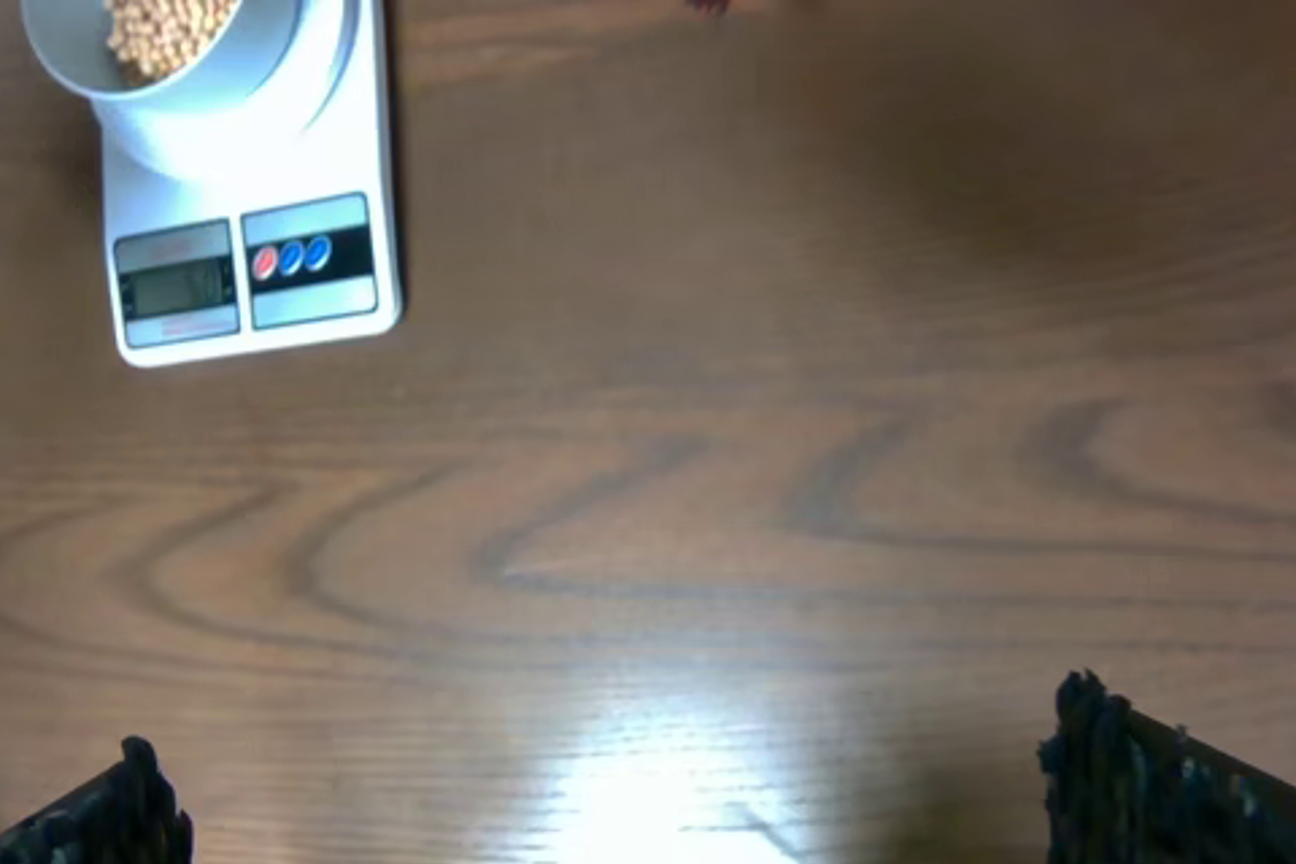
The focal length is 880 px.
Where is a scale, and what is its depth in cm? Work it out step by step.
Location: (252, 241)
Opposite edges: (206, 52), (225, 354)
Apparent size = sqrt((225 - 206)**2 + (354 - 52)**2) = 303 px
True size ~ 13.3 cm
Distance from the camera = focal length * true size / apparent size = 880 * 13.3 / 303 = 38.6 cm
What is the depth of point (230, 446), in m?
0.433
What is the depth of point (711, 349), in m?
0.371
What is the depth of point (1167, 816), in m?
0.074
